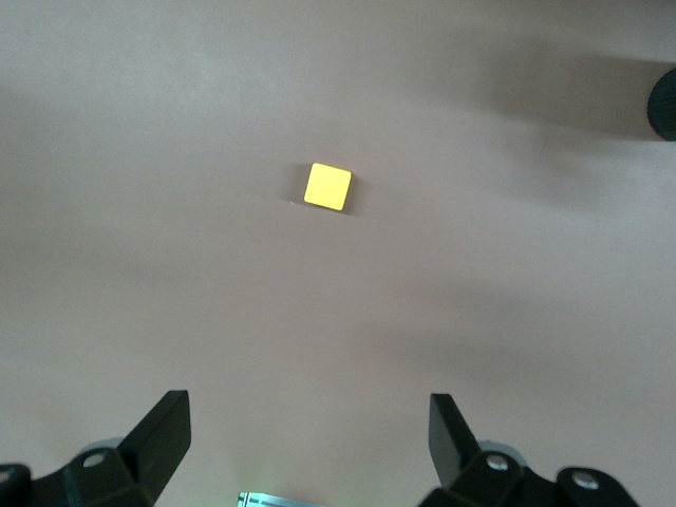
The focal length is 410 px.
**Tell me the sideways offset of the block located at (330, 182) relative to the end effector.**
0.1 centimeters right

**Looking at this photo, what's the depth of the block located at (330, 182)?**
about 51.1 centimeters

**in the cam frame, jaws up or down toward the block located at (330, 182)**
up

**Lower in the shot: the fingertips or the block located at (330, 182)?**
the fingertips

